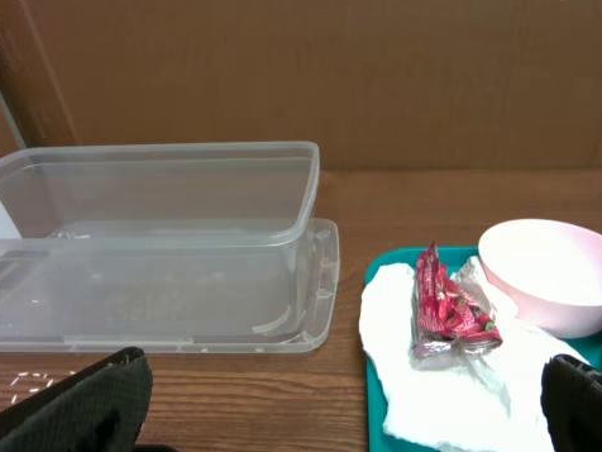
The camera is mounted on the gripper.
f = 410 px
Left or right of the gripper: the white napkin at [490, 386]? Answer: Right.
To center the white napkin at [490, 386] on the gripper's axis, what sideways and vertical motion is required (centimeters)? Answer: 9.2 cm right, then 13.9 cm down.
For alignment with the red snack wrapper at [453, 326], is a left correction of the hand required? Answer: No.
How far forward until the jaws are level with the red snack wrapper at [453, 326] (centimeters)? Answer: ~16.6 cm.
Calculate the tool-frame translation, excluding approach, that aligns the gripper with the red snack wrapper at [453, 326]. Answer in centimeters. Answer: 7.6 cm right, then 12.5 cm down.
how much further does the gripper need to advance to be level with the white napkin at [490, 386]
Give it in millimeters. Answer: ~122 mm.
